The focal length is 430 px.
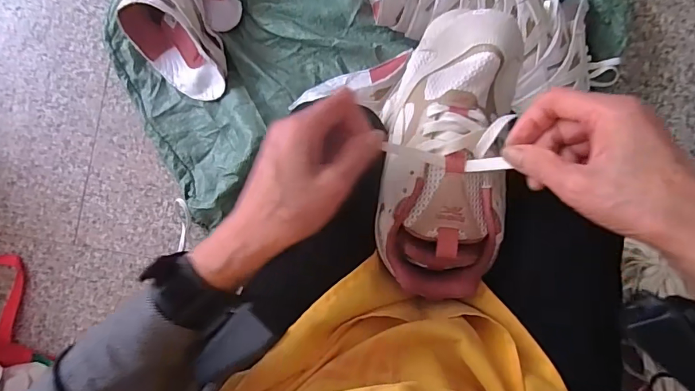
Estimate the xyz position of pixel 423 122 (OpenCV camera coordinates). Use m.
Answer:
(0.061, -0.059, 0.347)

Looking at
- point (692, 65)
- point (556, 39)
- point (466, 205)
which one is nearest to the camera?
point (466, 205)

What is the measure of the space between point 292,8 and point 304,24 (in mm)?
34

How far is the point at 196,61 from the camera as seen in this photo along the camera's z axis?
2.449ft

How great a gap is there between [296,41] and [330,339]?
56.5 cm

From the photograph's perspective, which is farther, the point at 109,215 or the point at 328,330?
the point at 109,215

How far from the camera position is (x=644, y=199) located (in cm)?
24.3

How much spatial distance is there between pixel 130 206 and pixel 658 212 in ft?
2.513

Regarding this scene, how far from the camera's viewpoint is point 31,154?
75.8 cm

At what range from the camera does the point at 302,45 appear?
2.484 ft

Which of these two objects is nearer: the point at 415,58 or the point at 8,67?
the point at 415,58

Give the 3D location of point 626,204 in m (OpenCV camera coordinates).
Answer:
(0.158, 0.005, 0.248)

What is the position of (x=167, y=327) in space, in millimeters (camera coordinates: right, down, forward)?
(-110, 81, 261)

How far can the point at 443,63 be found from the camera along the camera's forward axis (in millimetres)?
363

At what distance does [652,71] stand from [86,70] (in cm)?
98.4

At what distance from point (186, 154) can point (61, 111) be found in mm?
253

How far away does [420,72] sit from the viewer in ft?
1.214

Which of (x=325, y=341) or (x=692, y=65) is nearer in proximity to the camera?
(x=325, y=341)

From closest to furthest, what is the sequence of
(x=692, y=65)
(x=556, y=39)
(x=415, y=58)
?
(x=415, y=58) → (x=556, y=39) → (x=692, y=65)

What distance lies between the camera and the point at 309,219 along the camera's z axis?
0.268m

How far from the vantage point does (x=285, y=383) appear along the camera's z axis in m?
0.327

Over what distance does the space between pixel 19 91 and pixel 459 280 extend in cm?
84.6

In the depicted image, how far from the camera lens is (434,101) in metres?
0.345
